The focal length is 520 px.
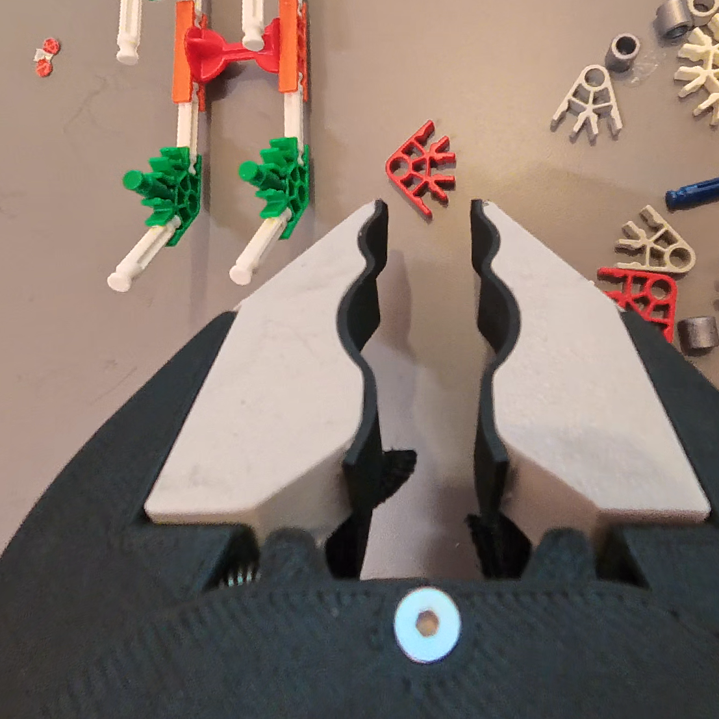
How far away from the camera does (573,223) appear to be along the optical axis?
0.524 ft

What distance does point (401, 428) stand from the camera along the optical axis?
180 mm

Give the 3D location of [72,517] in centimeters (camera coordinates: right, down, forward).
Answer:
(-3.3, 1.7, 7.2)

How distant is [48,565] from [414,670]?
0.138 ft

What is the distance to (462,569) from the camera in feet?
0.587

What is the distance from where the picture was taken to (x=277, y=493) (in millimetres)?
71

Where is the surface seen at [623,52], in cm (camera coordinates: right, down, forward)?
(8.8, -10.3, 14.9)

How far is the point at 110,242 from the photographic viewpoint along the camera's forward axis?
0.658 feet

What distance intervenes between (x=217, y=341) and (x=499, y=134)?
124 mm

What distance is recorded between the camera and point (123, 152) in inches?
7.75

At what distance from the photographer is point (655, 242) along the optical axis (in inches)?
6.04

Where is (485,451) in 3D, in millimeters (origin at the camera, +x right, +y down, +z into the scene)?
(19, 12, 77)

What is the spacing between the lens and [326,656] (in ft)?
0.177

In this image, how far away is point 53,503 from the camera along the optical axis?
74 millimetres
